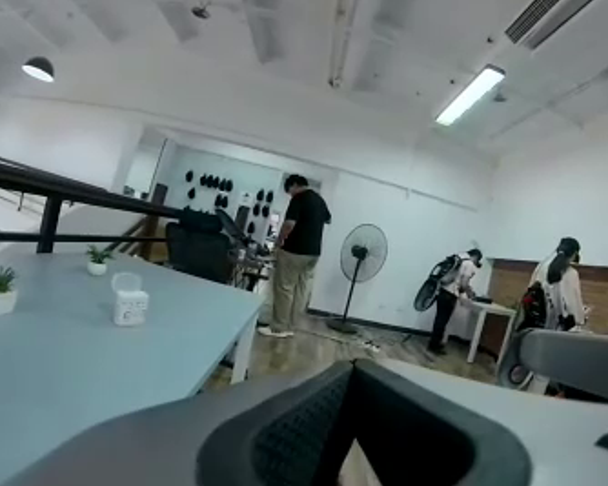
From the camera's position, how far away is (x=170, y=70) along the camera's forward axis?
3.900 meters

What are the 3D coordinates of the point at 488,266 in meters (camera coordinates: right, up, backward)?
(2.735, -0.383, -3.527)

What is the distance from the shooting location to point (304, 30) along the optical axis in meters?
2.999

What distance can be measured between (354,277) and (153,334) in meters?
3.074

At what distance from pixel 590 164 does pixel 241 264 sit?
12.499ft

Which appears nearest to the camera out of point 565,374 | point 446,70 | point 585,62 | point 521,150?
point 565,374

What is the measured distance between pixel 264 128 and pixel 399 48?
7.095ft

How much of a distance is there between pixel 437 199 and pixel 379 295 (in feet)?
5.540

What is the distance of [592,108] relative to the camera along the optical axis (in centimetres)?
184.3

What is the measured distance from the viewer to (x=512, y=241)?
3.056m

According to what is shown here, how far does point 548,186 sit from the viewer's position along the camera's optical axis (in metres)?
2.560

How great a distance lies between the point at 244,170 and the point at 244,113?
1702 millimetres

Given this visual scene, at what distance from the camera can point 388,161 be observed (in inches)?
148.72

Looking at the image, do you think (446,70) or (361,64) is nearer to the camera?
(446,70)

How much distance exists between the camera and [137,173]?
4.712 m

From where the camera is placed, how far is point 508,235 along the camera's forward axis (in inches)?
123.93

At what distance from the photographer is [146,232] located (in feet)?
12.517

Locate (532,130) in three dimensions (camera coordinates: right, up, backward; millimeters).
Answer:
(3045, 1543, -2762)

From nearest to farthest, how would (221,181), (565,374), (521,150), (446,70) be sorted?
1. (565,374)
2. (446,70)
3. (521,150)
4. (221,181)

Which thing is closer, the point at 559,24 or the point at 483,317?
the point at 559,24

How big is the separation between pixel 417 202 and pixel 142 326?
3.826 m

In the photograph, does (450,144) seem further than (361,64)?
Yes

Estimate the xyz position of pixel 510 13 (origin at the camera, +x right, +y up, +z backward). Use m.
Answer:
(1.788, 2.111, -1.581)
